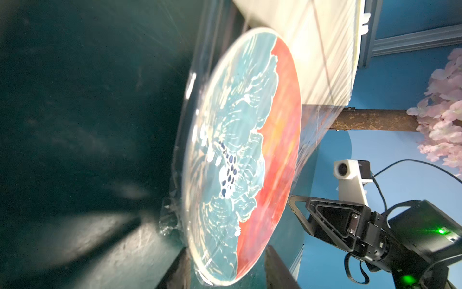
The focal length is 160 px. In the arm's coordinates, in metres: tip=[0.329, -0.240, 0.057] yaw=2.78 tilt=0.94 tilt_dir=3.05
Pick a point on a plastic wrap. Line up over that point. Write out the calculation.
Plastic wrap: pixel (270, 83)
Where the gripper would land: (198, 225)
Offset right in the picture ≈ 0.099 m
Offset up in the picture ≈ 0.094 m
Picture right, in the arm's axes = (cos(yaw), sin(yaw)) = (cos(2.78), sin(2.78)) = (-0.935, 0.354)
Picture up, in the arm's axes = (-sin(yaw), cos(yaw)) = (-0.354, -0.935)
Move = offset right · picture right + offset up · picture up = 0.099 · (-0.935, 0.354) + 0.094 · (-0.354, -0.935) = (-0.126, -0.053) m
Target = tip + move = (0.329, -0.240) + (-0.126, -0.053) = (0.203, -0.293) m
Length of the move = √((-0.126)² + (-0.053)²) = 0.137 m
Lined up to begin with (within 0.02 m)? 0.137 ≥ 0.02, so no
